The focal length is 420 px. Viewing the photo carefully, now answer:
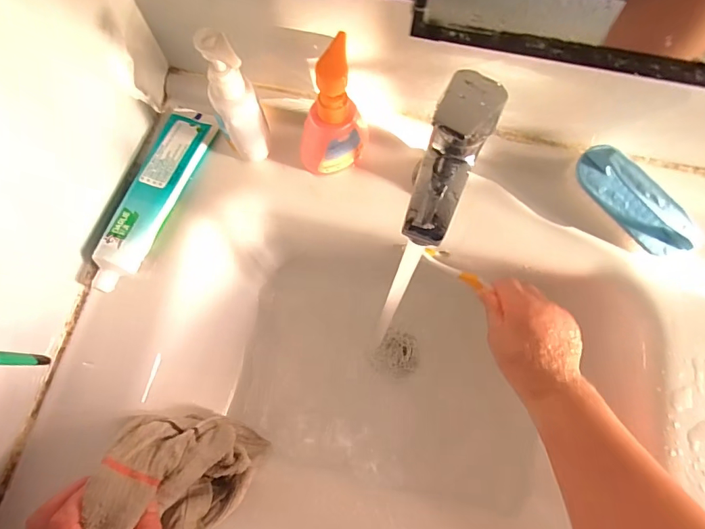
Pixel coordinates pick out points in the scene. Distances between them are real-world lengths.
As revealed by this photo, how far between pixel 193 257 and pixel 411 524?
334mm

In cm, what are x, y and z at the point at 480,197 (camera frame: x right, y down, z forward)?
(13.0, -6.8, 43.2)

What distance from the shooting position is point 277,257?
0.51 meters

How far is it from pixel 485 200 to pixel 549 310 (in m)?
0.12

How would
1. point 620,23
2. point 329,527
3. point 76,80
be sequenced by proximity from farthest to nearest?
point 620,23
point 329,527
point 76,80

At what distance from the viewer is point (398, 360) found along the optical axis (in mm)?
494

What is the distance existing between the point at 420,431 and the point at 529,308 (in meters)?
0.20

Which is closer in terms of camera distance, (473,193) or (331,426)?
(473,193)

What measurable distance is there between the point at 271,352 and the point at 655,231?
416mm

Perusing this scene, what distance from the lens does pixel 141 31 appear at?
1.282 feet

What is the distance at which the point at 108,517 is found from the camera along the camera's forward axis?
0.30 metres

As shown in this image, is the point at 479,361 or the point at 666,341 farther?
the point at 479,361

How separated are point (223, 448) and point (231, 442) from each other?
10 millimetres

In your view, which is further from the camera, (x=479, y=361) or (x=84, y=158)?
(x=479, y=361)

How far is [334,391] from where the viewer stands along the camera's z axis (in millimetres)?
493

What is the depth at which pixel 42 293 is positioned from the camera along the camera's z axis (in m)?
0.34

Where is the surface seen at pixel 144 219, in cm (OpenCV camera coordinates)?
(-19.2, -4.1, 39.1)

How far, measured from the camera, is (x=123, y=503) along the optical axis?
1.002 ft

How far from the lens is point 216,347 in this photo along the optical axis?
461mm

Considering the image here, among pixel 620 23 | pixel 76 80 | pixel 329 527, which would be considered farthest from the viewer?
pixel 620 23

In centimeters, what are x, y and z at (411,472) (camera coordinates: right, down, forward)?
(6.4, 22.8, 46.5)

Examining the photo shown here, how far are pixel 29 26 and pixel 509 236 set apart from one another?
0.43m

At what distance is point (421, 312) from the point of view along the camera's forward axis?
49.6 cm
